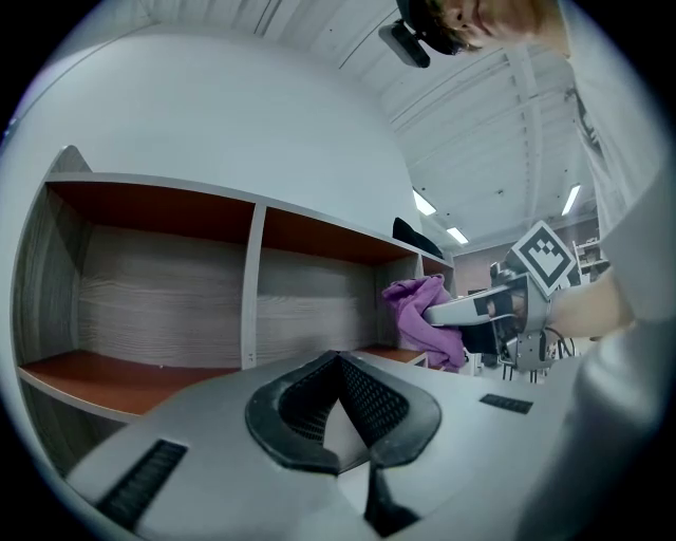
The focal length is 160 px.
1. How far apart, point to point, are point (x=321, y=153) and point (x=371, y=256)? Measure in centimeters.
33.9 centimeters
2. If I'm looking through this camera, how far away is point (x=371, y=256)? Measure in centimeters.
34.0 centimeters
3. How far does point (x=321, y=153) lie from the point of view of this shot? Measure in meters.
0.405 meters
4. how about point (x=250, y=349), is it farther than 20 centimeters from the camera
no
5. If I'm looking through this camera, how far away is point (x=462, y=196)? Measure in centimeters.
214.9 centimeters
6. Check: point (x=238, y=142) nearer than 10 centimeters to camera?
no
